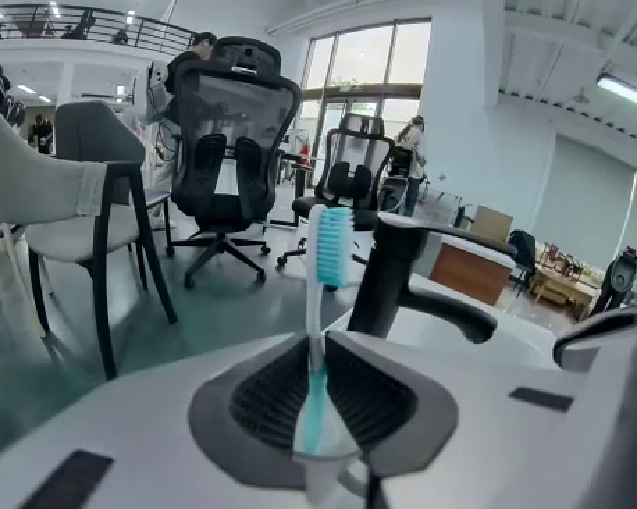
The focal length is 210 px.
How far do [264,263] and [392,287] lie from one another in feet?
4.012

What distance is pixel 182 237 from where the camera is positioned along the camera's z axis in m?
1.366

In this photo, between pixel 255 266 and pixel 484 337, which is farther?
pixel 255 266

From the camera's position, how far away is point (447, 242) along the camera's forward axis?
1012 millimetres

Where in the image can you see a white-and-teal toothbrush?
(315, 395)

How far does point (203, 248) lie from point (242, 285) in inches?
19.07

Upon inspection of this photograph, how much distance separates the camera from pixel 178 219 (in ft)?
5.315

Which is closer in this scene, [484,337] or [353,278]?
[484,337]

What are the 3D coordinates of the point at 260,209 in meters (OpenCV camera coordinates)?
(-0.274, -0.211, 0.951)

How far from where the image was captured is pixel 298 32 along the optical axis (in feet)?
12.059

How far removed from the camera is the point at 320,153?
4.507 meters

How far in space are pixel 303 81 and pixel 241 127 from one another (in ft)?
17.081

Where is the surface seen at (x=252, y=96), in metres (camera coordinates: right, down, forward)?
(-0.262, -0.619, 0.666)

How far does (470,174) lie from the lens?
106.69 inches

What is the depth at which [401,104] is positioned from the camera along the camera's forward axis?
332.1 centimetres

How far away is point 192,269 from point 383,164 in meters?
1.373

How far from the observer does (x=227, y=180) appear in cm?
79.7

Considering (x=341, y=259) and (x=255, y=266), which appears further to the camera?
(x=255, y=266)
